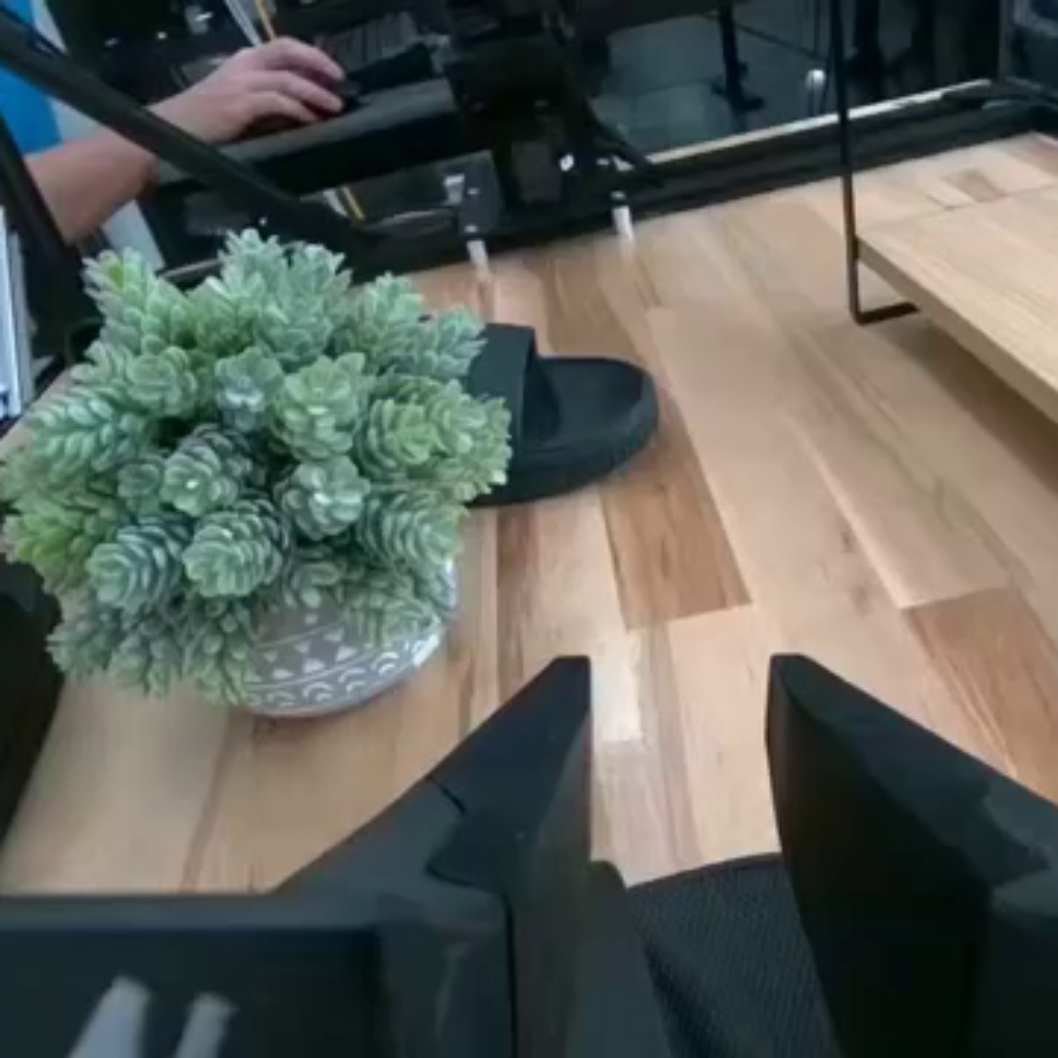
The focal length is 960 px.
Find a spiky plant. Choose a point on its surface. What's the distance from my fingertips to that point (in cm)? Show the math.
Where the fingertips would meet: at (694, 694), depth ≈ 10.9 cm
Spiky plant: at (251, 468), depth ≈ 23.6 cm
Ahead = object depth − fingertip depth = 23.6 − 10.9 = 12.7 cm
Right of the fingertips ≈ -9.8 cm
Down from the fingertips ≈ -3.4 cm
Distance = √(ahead² + right² + down²) = √(12.7² + (-9.8)² + (-3.4)²) = 16.4 cm
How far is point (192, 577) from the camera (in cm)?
22.1
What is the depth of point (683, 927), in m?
0.206
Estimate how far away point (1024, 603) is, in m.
0.297
